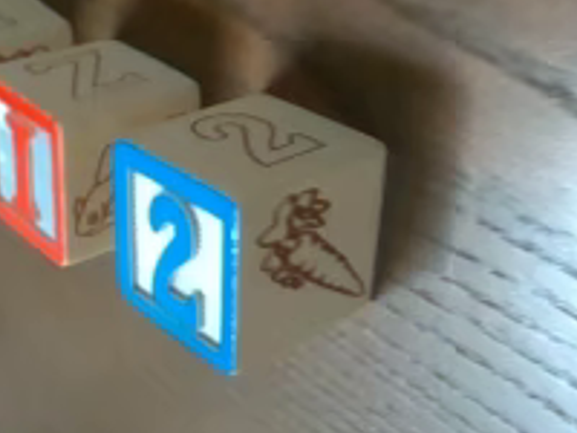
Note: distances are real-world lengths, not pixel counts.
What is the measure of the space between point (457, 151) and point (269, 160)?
0.03m

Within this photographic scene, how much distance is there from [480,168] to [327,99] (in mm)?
29

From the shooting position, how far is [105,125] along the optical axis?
15.6 cm

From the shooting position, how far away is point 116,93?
16.2 centimetres

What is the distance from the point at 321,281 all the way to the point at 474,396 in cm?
2.9

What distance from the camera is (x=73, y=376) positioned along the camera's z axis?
0.25 m

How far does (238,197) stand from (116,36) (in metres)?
0.08

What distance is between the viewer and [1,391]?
297 mm

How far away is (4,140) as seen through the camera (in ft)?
0.55

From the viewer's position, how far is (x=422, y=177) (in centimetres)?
13.8

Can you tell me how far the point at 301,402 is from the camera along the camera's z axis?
0.585 ft

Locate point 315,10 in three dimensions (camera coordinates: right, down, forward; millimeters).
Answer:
(4, -32, 143)

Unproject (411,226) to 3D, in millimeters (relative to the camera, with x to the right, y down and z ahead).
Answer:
(18, 1, 143)

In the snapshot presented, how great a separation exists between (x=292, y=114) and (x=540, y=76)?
1.71 inches

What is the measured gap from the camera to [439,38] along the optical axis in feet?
0.42

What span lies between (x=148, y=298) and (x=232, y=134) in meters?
0.03

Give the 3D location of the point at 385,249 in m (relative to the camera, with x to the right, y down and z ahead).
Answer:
(0.015, 0.005, 0.149)

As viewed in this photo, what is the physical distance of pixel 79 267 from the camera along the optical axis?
230mm
